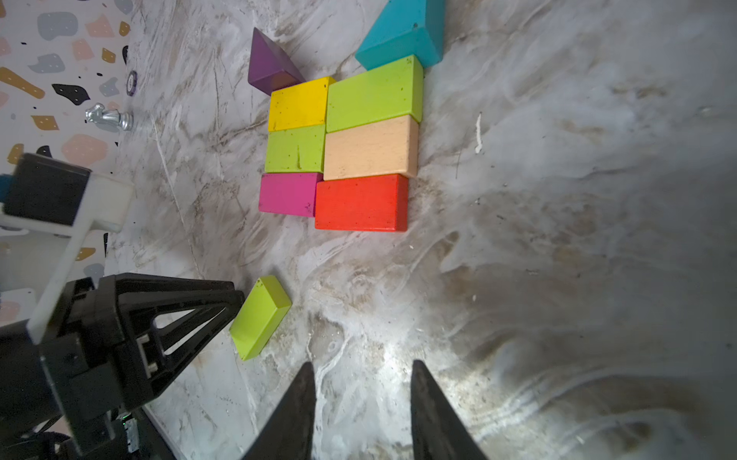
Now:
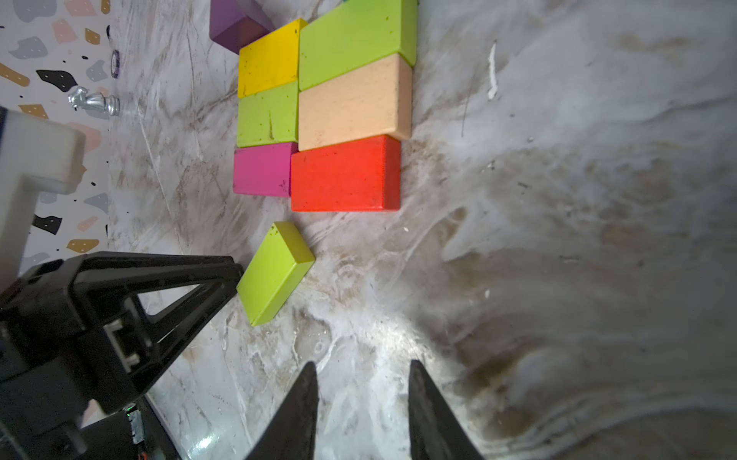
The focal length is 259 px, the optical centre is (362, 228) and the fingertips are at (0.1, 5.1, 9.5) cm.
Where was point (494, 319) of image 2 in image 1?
[479, 317]
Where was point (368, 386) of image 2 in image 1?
[376, 377]
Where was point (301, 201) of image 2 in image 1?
[324, 221]
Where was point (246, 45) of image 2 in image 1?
[278, 89]
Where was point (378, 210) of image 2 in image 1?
[390, 231]
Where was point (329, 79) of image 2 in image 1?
[353, 126]
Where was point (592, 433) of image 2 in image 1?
[549, 400]
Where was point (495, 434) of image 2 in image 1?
[480, 408]
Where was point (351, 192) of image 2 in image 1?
[368, 216]
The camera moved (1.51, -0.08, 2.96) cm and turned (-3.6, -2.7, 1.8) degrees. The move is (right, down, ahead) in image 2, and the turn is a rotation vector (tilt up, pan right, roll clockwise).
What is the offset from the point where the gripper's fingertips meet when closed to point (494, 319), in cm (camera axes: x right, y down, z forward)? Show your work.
Match in image 1: (479, 317)
Lens distortion: small
With the camera's turn undone = (479, 317) rotated by (3.6, 2.7, -1.8) degrees = (494, 297)
Shift in y = 297 - 319 = -22 px
Pixels from centre = 297 - 228 = 69 px
Depth = (focal length * move down - pixels from centre * move ahead) / shift = (259 * (-0.08) - 69 * 2.96) / (-22) = (-20.72 - 204.24) / (-22) = -224.96 / (-22) = 10.2 cm
Right of the camera ≈ 5.2 cm
Down from the camera ≈ 3.3 cm
Offset = (right, down, depth) - fingertips = (5.2, 3.3, 10.2) - (0.1, 5.1, 9.5) = (5.1, -1.8, 0.7) cm
Would closing now pinch that exact spot? no
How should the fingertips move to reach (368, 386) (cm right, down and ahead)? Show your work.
Match in image 1: (376, 377)
Lens distortion: small
With the camera's turn undone = (376, 377) rotated by (3.6, 2.7, -1.8) degrees = (392, 356)
Shift in y = 356 - 386 = -30 px
Pixels from centre = 356 - 228 = 128 px
Depth = (focal length * move down - pixels from centre * move ahead) / shift = (259 * (-0.08) - 128 * 2.96) / (-30) = (-20.72 - 378.88) / (-30) = -399.6 / (-30) = 13.3 cm
Right of the camera ≈ 0.3 cm
Down from the camera ≈ 7.6 cm
Offset = (right, down, depth) - fingertips = (0.3, 7.6, 13.3) - (0.1, 5.1, 9.5) = (0.2, 2.5, 3.8) cm
Would closing now pinch that exact spot? no
